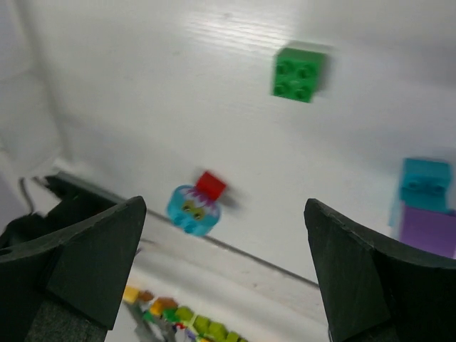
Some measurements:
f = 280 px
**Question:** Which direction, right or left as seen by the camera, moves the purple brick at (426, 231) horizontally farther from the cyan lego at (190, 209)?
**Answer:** Right

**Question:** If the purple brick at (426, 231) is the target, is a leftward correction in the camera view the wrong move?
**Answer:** Yes

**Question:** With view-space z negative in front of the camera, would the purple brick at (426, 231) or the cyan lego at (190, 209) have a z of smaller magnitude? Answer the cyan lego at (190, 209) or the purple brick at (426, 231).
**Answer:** The purple brick

